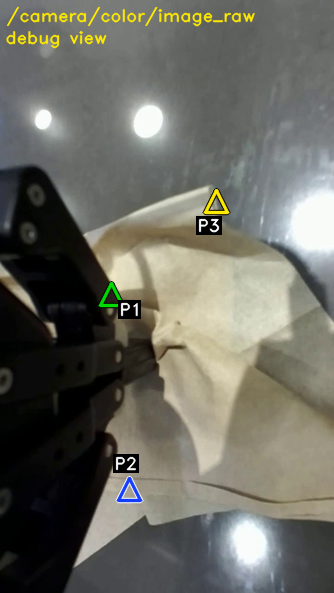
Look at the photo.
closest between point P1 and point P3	point P1
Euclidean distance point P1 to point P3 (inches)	3.0
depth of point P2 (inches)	6.8
